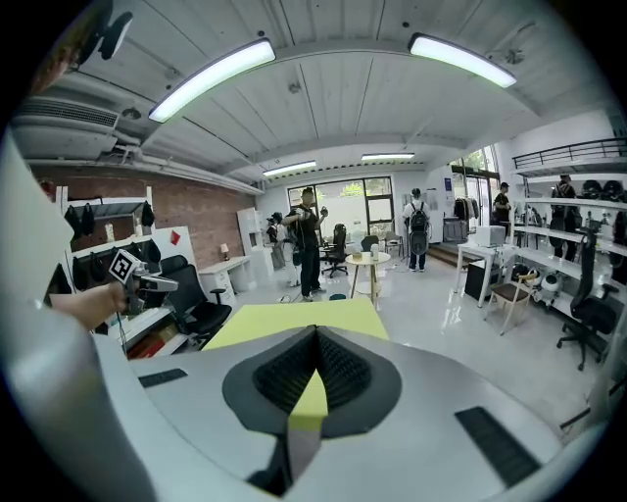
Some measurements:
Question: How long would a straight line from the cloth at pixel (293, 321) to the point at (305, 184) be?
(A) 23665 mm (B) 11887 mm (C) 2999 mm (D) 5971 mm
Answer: (D)

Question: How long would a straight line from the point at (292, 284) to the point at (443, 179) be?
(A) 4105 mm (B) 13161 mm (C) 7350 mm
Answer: (C)

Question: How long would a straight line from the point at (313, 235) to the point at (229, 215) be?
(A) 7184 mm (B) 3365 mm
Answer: (B)

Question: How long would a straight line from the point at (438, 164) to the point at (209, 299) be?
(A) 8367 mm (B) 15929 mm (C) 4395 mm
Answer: (A)

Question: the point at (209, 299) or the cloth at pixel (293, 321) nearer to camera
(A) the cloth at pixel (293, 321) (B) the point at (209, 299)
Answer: (A)

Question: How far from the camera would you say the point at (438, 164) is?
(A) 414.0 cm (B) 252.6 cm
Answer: (A)

